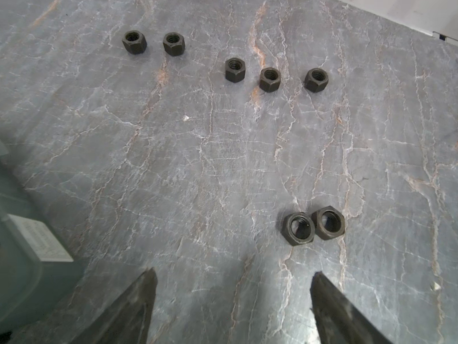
depth of the black nut at (327,219)
Answer in a sentence. Answer: It's 15 cm away.
how do i move the hand so it points straight at the dark grey-green plastic organizer case at (16,270), left/right and up/down
Answer in a sentence. Answer: Slide 10 cm left and 1 cm up.
Relative to the hand, does the black nut at (327,219) fall on the left or right? Tell me briefly. Answer: Right, no doubt.
